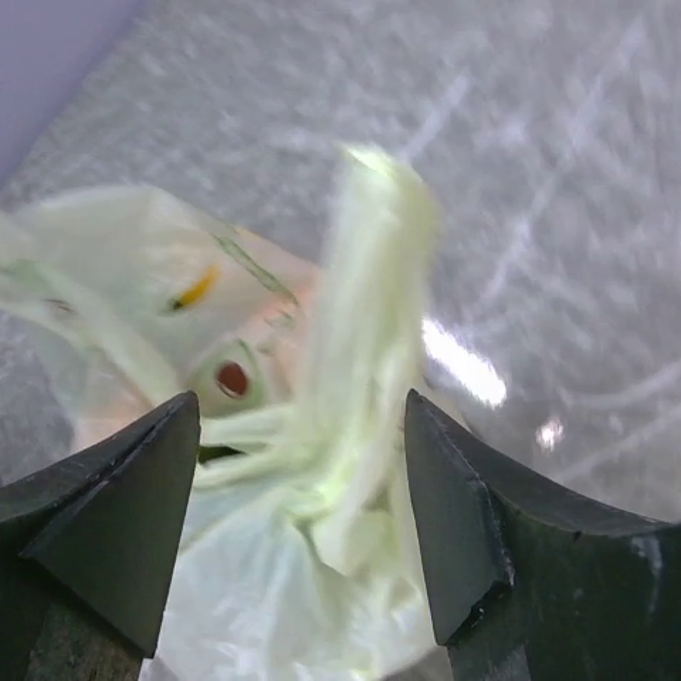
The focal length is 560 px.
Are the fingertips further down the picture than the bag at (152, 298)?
Yes.

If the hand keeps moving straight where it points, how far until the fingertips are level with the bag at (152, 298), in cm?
Roughly 14.7 centimetres.

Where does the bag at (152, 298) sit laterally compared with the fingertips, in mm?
Left by 94 millimetres.

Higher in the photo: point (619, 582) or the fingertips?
The fingertips.

